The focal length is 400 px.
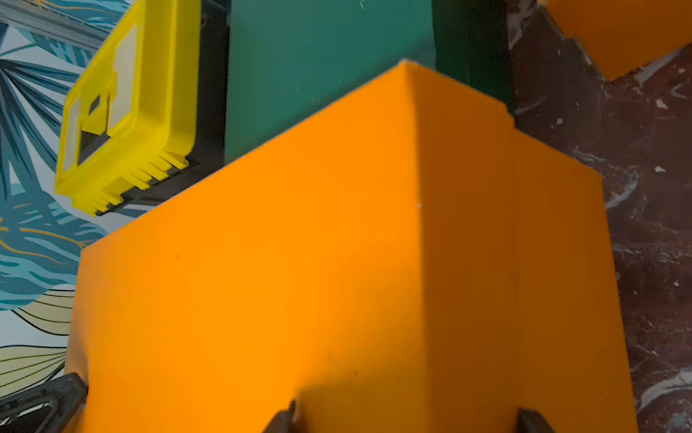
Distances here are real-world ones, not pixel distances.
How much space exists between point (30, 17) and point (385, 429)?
3.073ft

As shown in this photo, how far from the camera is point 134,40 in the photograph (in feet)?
1.500

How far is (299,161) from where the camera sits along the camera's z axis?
0.102 meters

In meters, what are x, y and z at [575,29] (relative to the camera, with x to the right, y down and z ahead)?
(0.126, -0.096, 0.202)

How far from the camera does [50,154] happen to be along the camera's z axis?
759mm

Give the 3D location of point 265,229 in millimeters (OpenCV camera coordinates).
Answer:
(-20, 3, 112)

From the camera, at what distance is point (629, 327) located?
9.44 inches

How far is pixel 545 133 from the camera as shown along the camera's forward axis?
29.1cm

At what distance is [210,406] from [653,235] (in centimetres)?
26.2

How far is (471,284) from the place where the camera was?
7.6 centimetres

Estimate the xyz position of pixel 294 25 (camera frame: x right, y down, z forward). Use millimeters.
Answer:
(-41, -150, 343)

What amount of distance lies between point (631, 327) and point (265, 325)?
0.811ft

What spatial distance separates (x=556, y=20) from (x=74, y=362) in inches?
13.77

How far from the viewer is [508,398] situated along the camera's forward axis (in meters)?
0.077

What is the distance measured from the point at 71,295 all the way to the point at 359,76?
0.683 m

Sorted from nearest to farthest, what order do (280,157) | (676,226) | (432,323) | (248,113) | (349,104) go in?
(432,323)
(349,104)
(280,157)
(676,226)
(248,113)

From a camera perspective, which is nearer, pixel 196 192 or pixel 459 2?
pixel 196 192

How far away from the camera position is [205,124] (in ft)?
1.441

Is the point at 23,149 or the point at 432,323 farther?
the point at 23,149

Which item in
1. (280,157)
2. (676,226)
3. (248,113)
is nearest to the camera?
(280,157)

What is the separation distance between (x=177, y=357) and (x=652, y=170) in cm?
28.1

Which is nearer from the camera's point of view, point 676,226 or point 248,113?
point 676,226

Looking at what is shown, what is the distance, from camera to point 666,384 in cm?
22.2
